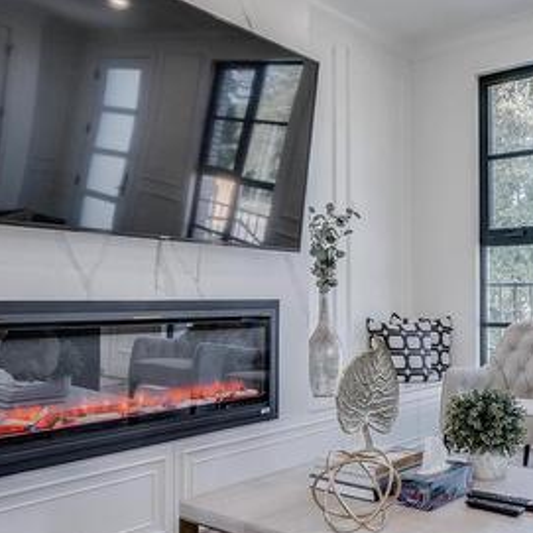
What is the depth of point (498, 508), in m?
1.664
